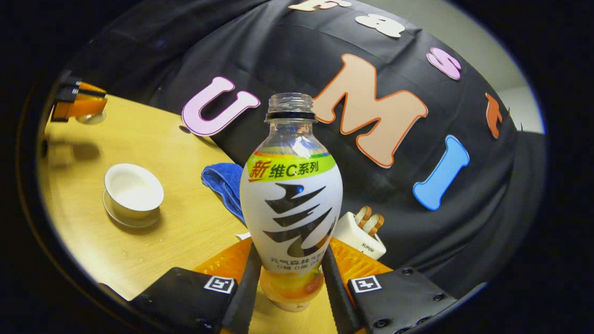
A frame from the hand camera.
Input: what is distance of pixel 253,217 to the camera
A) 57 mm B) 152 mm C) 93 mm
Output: C) 93 mm
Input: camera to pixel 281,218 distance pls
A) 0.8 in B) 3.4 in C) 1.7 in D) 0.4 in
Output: B) 3.4 in
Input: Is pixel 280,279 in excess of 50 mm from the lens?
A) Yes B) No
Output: A) Yes
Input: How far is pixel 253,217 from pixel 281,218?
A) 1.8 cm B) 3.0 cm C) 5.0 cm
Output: A) 1.8 cm
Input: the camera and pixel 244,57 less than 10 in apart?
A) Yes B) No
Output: B) No
